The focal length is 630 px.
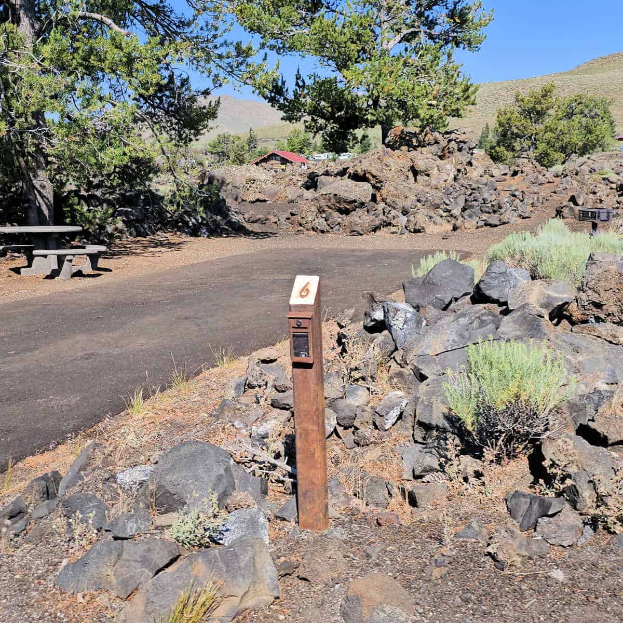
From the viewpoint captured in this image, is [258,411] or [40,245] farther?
[40,245]

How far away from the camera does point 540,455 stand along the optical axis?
378 cm

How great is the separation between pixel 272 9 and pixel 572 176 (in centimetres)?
1252

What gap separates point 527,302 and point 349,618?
3.72 meters

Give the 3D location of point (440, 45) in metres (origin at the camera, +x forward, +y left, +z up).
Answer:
(26.44, -5.43, 11.17)

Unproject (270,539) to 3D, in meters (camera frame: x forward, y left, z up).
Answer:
(3.43, 0.22, -1.25)

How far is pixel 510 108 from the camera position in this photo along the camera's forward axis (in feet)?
163

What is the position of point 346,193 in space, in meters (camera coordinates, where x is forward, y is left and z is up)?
(19.39, -1.08, 3.63)

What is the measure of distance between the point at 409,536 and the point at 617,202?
58.2ft

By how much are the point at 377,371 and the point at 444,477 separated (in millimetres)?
1599

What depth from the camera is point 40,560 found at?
10.8 ft

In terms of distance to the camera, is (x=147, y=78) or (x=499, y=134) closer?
(x=147, y=78)

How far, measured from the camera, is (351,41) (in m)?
24.6

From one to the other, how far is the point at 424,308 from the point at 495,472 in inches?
106

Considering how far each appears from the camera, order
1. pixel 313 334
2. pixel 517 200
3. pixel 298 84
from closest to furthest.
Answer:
pixel 313 334
pixel 517 200
pixel 298 84

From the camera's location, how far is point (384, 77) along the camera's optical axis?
79.5 ft

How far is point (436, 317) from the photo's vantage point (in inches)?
241

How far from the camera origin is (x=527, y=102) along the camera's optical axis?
145 ft

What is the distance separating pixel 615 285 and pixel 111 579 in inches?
190

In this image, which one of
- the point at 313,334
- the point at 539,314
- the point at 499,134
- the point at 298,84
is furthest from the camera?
the point at 499,134

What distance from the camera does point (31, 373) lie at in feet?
21.0

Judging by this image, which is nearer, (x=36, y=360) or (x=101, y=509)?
(x=101, y=509)

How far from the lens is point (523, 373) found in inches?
156
